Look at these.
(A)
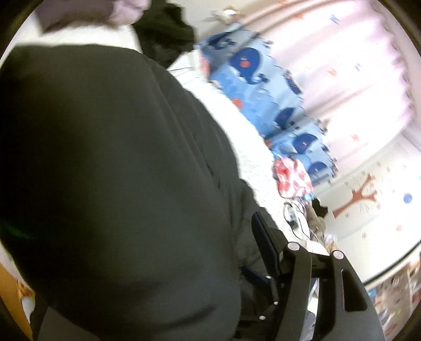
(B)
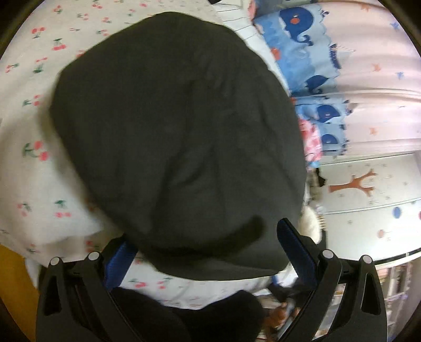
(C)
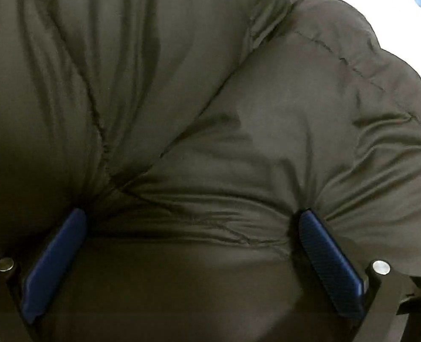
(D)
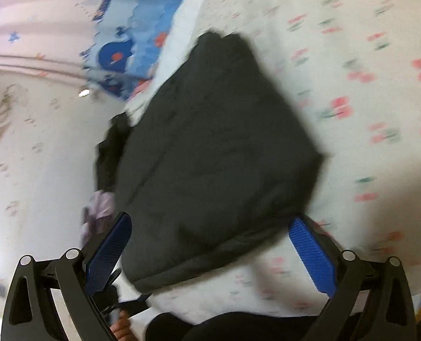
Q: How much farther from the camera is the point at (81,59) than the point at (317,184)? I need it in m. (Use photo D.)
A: 0.746m
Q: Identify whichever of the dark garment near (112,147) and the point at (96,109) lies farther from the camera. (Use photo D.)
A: the point at (96,109)
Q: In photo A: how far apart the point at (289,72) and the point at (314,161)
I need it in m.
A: 0.856m
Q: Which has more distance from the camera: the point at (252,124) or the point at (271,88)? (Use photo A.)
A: the point at (252,124)
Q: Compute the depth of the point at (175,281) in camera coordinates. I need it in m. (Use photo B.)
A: 0.149m
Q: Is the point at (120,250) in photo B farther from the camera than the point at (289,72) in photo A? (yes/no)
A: no
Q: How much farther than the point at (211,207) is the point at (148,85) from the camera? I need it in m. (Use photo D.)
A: 0.947m
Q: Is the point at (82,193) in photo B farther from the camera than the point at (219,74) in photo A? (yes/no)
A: no
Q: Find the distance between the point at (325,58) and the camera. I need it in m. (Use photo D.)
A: 0.107m
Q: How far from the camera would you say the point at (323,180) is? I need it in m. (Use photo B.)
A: 1.614m
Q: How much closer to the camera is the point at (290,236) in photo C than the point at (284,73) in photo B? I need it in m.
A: 0.764m
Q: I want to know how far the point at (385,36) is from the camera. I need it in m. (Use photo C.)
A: 0.419m
